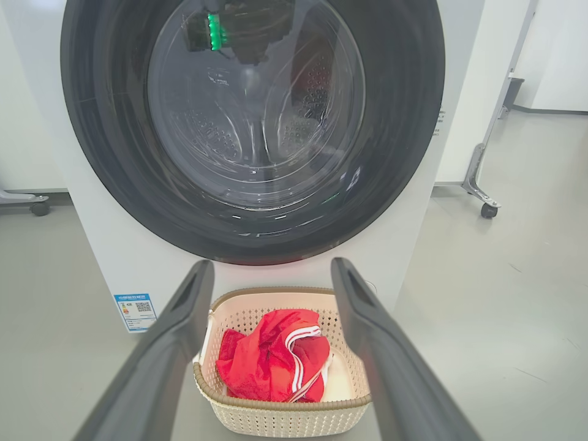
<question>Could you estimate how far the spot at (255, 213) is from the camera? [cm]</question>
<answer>45.2 centimeters.</answer>
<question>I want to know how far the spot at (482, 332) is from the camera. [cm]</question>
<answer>65.8 centimeters.</answer>
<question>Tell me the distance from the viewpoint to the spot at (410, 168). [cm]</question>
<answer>41.1 centimeters.</answer>
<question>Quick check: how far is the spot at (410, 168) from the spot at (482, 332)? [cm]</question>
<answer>45.6 centimeters.</answer>
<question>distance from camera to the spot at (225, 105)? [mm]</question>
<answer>421 millimeters.</answer>
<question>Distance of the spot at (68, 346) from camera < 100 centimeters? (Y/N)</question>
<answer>Y.</answer>
